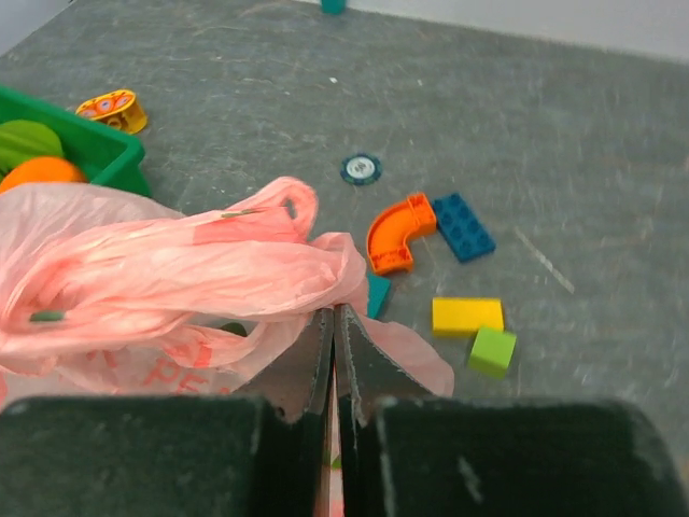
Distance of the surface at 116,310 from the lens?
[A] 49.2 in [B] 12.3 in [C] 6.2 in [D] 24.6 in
[C]
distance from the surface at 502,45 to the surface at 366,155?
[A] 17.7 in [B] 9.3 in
[B]
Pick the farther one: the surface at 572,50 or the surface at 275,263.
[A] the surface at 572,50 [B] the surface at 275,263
[A]
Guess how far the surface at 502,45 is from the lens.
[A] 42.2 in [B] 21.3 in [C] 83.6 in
[B]
